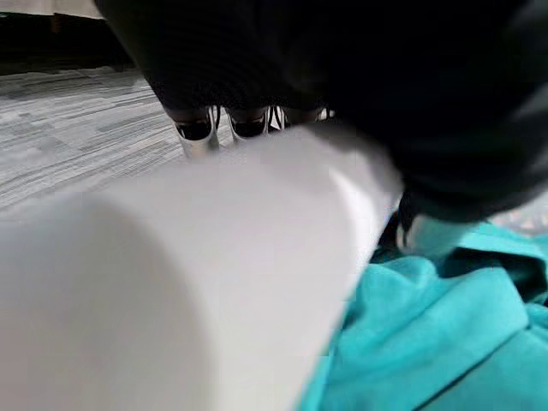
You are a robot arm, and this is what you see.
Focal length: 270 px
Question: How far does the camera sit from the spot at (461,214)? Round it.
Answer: 7 centimetres, roughly.

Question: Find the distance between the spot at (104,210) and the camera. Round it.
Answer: The depth is 4 centimetres.

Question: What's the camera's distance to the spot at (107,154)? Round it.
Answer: Its depth is about 80 centimetres.

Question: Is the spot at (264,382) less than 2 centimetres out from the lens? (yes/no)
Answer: no

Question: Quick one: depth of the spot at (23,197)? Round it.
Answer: The depth is 62 centimetres.

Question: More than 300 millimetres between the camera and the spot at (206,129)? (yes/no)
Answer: no

